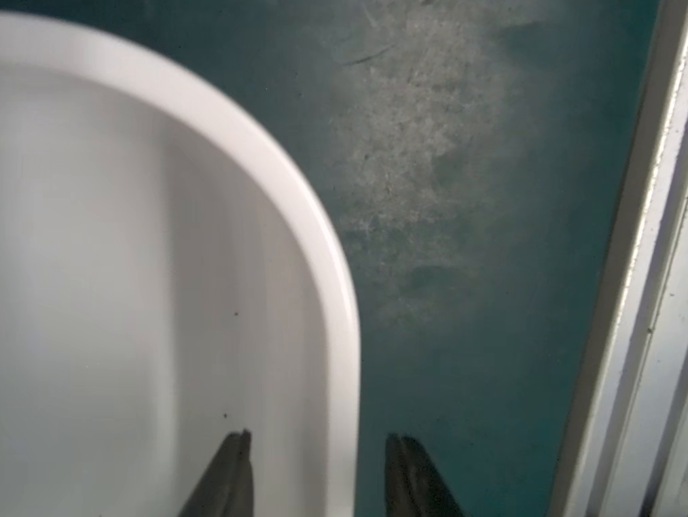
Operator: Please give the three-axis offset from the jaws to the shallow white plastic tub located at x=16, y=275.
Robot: 7.9 cm left, 2.2 cm up, 3.4 cm forward
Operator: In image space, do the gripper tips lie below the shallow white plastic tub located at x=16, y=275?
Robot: yes
